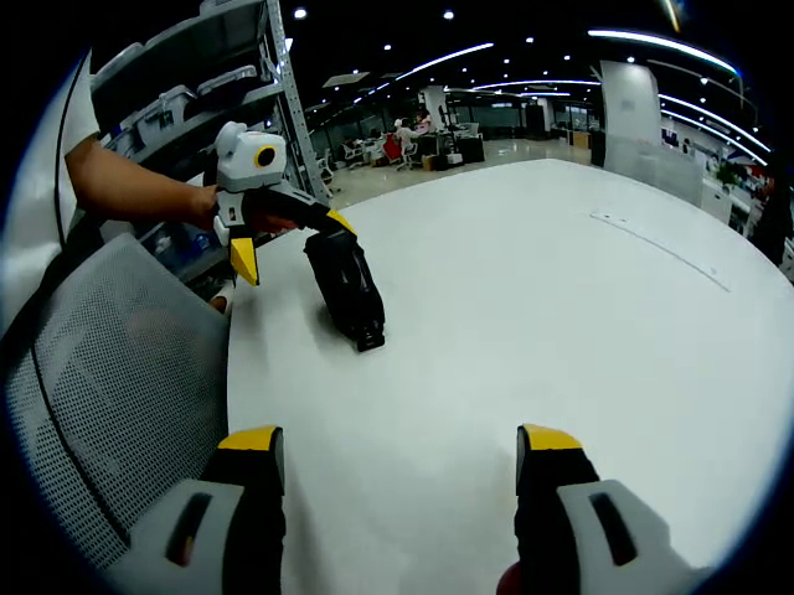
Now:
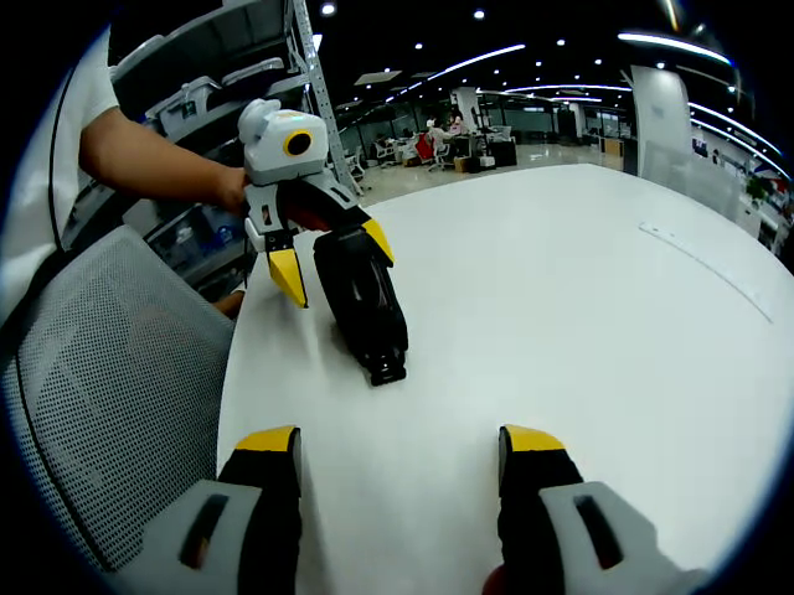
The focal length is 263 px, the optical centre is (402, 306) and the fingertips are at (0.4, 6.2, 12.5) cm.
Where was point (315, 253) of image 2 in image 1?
[308, 249]
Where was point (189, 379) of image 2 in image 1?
[192, 369]
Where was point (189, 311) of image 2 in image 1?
[187, 309]
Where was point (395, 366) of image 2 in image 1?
[375, 334]
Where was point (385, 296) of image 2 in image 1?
[364, 280]
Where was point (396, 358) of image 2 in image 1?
[375, 328]
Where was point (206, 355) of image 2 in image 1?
[206, 346]
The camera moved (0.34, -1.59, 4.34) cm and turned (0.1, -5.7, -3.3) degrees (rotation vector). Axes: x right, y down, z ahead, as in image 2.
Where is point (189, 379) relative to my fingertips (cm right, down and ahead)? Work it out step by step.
Match in image 1: (192, 369)
Lens distortion: too large to triangulate
Depth by eye ≈ 17.8 cm
Right of the camera ≈ -19.9 cm
Down from the camera ≈ 6.9 cm
Offset = (right, down, depth) − fingertips = (-19.9, 6.9, 17.8) − (0.4, 6.2, 12.5) = (-20.3, 0.7, 5.3) cm
Between the fingers? no
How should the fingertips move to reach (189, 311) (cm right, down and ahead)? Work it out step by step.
Match in image 1: (187, 309)
Lens distortion: noticeable, but triangulation still works here
Corrected for the turn = (187, 309) rotated by (-0.1, 5.7, 3.3) degrees = (228, 298)
Parallax in x = 228 − 189 = 39 px
Pixels from centre = 228 − 402 = -174 px
Depth = (focal length × move right − pixels from centre × move ahead) / parallax = (263 × 0.34 − (-174) × 4.34) / 39 = (89.42 − (-755.16)) / 39 = 844.58 / 39 = 21.7 cm
Right of the camera ≈ -23.2 cm
Down from the camera ≈ 0.6 cm
Offset = (right, down, depth) − fingertips = (-23.2, 0.6, 21.7) − (0.4, 6.2, 12.5) = (-23.6, -5.6, 9.2) cm
Between the fingers? no
